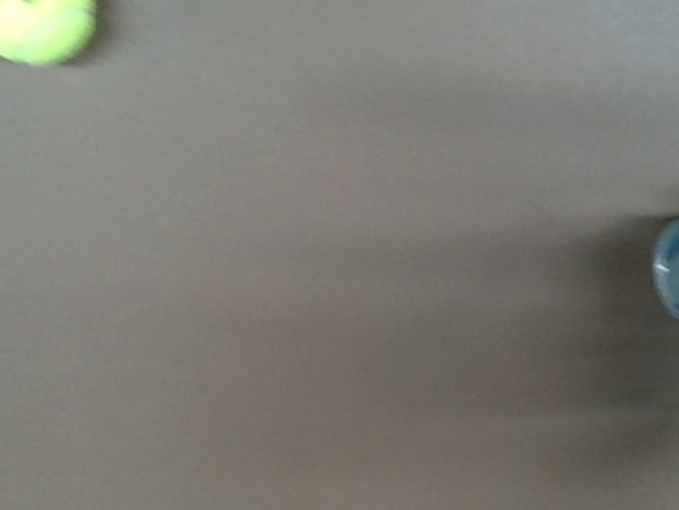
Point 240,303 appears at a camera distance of 55.3 cm.
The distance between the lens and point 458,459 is 62.0 cm.
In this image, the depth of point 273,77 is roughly 51.1 cm.
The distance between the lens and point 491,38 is 52.2 cm.
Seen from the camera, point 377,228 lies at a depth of 55.1 cm.
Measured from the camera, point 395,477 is 61.6 cm away.
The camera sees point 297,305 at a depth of 56.0 cm.
